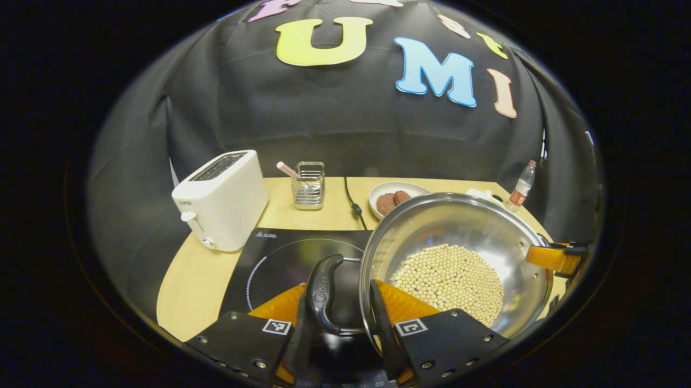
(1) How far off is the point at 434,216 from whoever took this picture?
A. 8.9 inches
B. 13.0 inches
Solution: A. 8.9 inches
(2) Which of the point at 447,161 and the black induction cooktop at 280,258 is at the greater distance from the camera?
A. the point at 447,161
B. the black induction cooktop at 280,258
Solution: A. the point at 447,161
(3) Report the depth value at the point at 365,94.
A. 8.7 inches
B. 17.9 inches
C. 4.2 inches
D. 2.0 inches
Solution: B. 17.9 inches
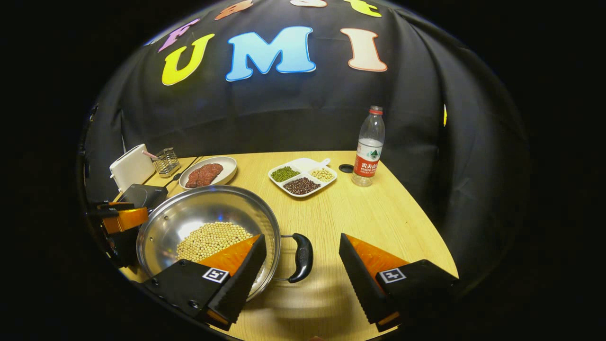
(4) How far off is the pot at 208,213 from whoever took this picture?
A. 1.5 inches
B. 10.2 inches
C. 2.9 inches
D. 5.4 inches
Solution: B. 10.2 inches
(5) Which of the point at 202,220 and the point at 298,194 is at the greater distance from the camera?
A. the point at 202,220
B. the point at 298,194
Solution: B. the point at 298,194
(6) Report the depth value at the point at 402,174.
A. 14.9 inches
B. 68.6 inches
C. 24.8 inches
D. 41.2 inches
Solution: C. 24.8 inches
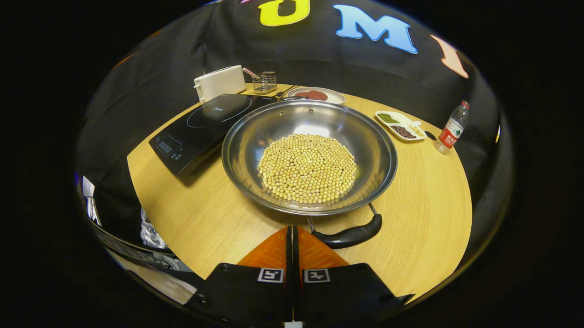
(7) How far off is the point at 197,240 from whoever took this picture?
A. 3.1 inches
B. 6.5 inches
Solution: B. 6.5 inches
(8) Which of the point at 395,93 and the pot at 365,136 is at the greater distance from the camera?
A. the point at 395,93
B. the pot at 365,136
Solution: A. the point at 395,93
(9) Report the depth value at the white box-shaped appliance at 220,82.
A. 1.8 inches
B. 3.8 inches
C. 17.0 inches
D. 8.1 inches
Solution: C. 17.0 inches
